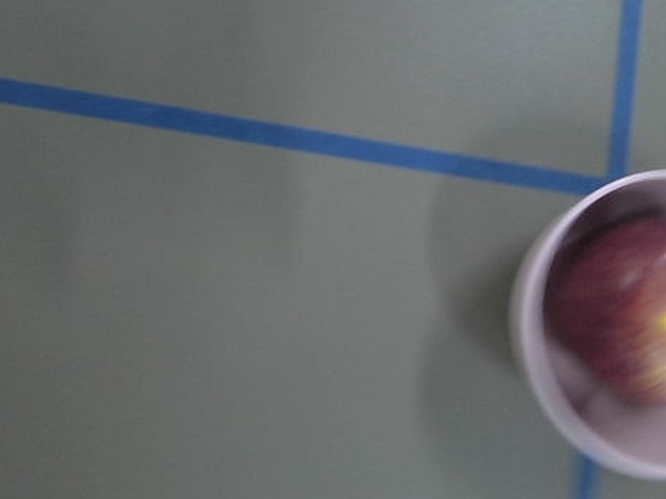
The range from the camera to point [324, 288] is 338 mm.
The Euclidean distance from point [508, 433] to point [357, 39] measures 218 mm.
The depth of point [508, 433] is 336 mm.
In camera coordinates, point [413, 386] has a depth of 335 mm.
